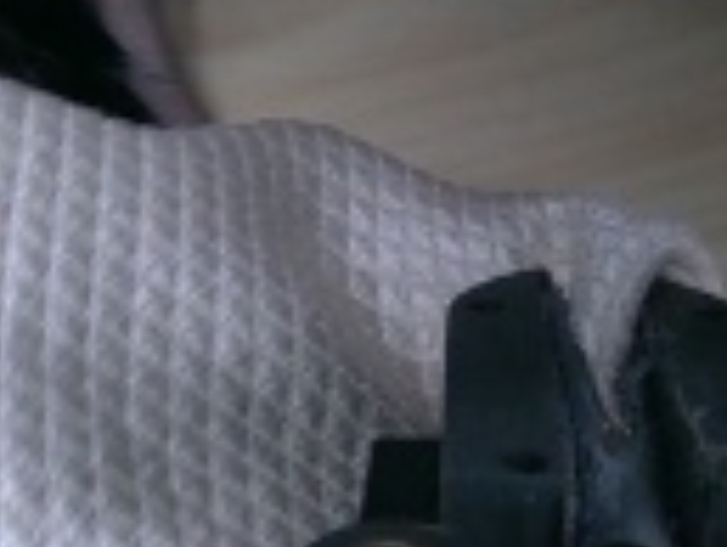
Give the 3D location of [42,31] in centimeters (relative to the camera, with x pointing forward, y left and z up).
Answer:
(17.7, 4.4, 3.4)

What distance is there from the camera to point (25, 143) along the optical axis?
140mm

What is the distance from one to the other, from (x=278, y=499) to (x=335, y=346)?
0.064 ft

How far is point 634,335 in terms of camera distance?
10.7 cm

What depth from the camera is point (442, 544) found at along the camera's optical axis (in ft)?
0.243

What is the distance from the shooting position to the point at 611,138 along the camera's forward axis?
7.08 inches

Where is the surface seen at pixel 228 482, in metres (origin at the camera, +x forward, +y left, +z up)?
(0.113, 0.012, -0.019)

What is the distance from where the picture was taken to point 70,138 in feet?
0.470

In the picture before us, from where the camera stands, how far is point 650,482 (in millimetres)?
89

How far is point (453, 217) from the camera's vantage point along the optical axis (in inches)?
5.47

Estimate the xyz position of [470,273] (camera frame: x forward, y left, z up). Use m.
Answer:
(0.129, -0.012, 0.000)

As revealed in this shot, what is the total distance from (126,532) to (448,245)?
47 mm

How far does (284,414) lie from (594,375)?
0.107ft

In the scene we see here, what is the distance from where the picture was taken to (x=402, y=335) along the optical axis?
12.8 centimetres

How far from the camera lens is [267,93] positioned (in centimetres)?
18.4

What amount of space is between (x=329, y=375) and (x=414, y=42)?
8.5 cm
